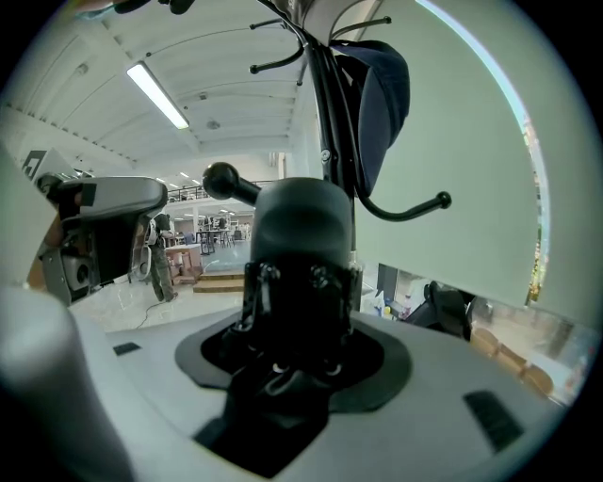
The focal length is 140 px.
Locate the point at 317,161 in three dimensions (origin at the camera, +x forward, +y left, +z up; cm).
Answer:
(170.9, -25.7, 103.4)

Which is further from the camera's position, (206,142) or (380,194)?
(206,142)

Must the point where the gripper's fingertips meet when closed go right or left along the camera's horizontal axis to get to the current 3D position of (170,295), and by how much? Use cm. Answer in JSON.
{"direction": "left", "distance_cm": 210.0}

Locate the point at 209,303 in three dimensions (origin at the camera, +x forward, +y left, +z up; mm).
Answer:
(1904, 1376, -981)

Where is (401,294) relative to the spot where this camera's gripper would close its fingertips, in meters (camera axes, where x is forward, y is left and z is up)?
(0.698, -0.705, -0.309)

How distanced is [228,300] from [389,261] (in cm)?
227.7

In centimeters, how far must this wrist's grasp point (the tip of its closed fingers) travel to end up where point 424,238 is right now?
78.9

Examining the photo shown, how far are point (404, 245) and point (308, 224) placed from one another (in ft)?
2.837

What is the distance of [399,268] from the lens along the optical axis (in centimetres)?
75.1

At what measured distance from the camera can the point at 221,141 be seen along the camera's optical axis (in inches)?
90.45

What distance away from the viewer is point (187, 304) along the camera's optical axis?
5.801 ft

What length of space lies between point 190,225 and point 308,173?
11.575 feet

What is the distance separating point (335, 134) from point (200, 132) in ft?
10.150

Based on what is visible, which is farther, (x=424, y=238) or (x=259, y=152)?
(x=259, y=152)

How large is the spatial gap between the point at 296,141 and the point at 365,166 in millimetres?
2634

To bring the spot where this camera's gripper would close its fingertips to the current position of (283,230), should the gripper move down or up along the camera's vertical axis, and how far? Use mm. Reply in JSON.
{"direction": "up", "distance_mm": 60}

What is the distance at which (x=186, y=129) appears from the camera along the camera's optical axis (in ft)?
5.387

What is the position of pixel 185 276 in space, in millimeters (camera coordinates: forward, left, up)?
(2430, 2315, -733)

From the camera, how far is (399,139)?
1.970ft

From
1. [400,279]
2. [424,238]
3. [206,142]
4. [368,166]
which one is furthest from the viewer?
[206,142]

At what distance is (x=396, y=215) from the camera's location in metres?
0.147

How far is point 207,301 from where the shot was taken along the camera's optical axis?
6.400 feet

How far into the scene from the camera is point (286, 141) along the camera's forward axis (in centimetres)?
256.4

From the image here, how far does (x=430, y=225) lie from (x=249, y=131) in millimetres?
2991

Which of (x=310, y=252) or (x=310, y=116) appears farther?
(x=310, y=116)

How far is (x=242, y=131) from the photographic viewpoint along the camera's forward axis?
7.071 feet

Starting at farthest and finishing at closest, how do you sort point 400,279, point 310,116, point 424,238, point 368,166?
point 310,116
point 400,279
point 424,238
point 368,166
